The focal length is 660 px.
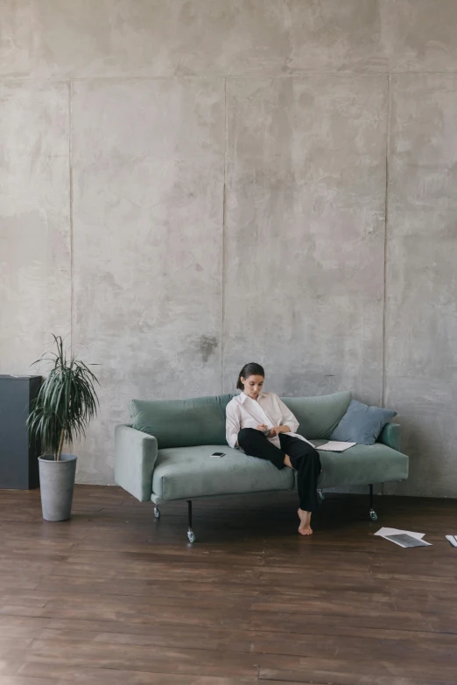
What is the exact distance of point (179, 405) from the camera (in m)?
5.29

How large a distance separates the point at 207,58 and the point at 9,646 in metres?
4.92

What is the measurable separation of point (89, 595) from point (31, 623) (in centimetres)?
40

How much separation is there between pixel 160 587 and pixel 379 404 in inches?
112

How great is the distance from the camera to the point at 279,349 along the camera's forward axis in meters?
5.89

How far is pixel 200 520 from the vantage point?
4.91m

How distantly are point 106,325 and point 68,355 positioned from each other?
0.45m

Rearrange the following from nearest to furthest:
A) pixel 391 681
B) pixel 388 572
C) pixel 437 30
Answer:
pixel 391 681, pixel 388 572, pixel 437 30

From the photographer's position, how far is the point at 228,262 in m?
5.91

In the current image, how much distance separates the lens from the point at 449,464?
18.8ft

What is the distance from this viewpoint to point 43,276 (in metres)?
6.14

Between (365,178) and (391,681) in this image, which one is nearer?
(391,681)

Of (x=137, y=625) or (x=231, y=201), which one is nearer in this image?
(x=137, y=625)

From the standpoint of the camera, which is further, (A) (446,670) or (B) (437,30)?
(B) (437,30)

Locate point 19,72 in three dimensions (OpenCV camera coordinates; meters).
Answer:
(-1.92, -2.48, 6.11)

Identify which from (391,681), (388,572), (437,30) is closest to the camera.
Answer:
(391,681)

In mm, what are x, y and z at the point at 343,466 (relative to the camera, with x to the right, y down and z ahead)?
(833, 900, 4812)

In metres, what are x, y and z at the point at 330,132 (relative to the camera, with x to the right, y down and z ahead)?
(0.89, -1.83, 5.80)

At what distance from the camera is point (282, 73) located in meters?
5.83

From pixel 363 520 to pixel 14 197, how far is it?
4.19m

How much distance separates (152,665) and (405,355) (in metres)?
3.72

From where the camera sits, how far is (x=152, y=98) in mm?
5949

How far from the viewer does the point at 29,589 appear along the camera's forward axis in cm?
360
